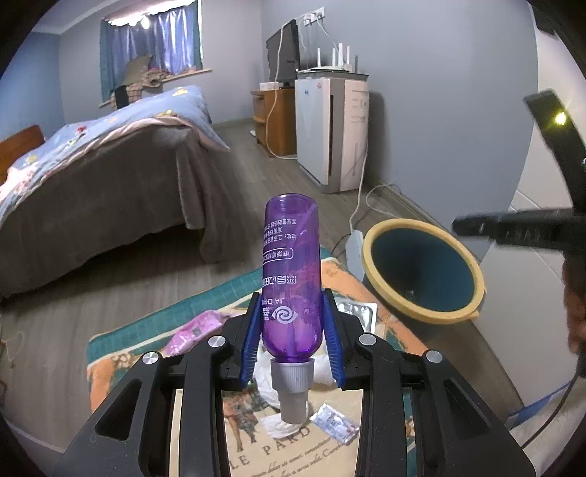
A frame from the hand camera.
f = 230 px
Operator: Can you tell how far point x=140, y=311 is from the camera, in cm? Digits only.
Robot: 57.6
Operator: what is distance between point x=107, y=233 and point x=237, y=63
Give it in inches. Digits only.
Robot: 110.7
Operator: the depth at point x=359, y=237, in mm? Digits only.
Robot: 711
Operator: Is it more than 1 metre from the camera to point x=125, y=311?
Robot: No.
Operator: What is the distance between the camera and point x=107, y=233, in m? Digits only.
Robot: 0.581
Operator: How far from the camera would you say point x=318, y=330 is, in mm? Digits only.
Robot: 101
